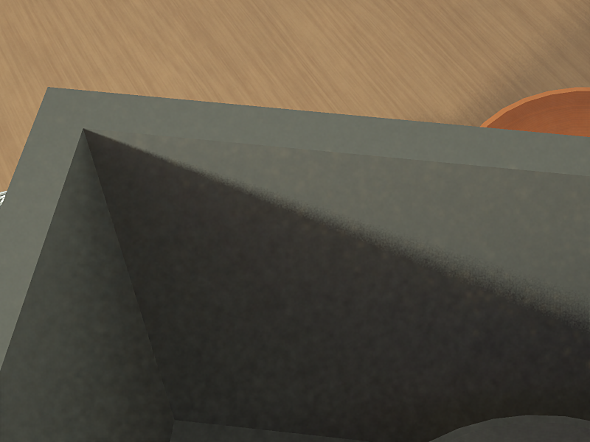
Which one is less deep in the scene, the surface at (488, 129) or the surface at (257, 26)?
The surface at (488, 129) is nearer.
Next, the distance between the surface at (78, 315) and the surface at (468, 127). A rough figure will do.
I'd say 12 cm.
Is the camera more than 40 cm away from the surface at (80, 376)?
no
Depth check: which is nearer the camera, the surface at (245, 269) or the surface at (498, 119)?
I'd say the surface at (245, 269).
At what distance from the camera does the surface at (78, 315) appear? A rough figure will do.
I'd estimate 21 cm.
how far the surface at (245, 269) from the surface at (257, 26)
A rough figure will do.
It's about 33 cm.
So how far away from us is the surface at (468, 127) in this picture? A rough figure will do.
It's about 20 cm away.
